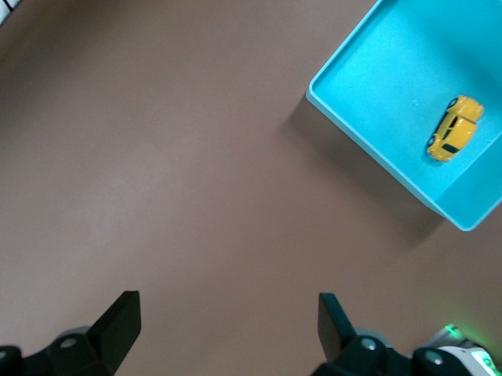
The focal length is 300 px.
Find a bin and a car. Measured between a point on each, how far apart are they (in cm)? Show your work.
Bin: at (368, 117), depth ≈ 50.8 cm
Car: at (454, 128), depth ≈ 47.7 cm
Offset in the image plane ≈ 12.8 cm
Depth offset = 50.8 − 47.7 = 3.1 cm
Straight-line distance = √(offset in the image plane² + depth offset²) = √(12.8² + 3.1²) = 13.2 cm
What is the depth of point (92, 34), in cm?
47.8
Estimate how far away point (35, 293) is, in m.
0.571
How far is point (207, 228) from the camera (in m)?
0.545
